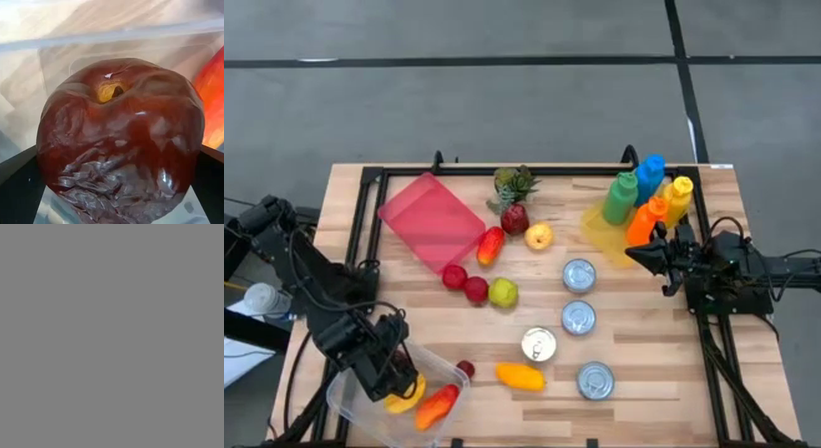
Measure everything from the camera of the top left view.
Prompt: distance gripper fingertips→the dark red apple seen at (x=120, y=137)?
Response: 40 mm

